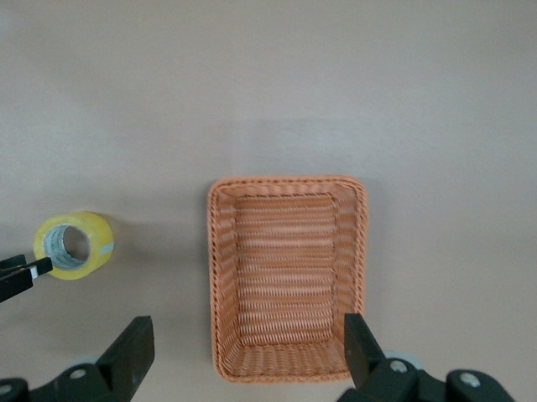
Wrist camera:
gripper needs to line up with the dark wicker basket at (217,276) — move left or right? Left.
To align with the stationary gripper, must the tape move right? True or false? True.
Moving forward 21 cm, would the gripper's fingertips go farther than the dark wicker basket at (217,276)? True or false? False.
